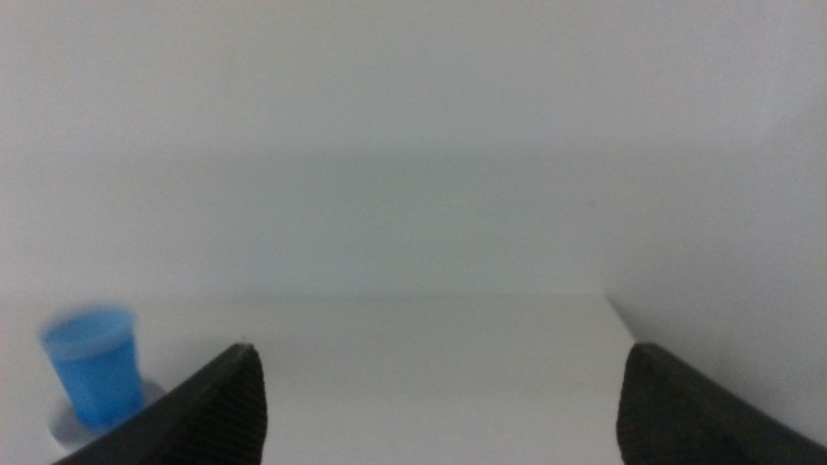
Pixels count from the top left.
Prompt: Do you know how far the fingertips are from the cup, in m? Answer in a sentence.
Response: The distance from the fingertips to the cup is 0.443 m.

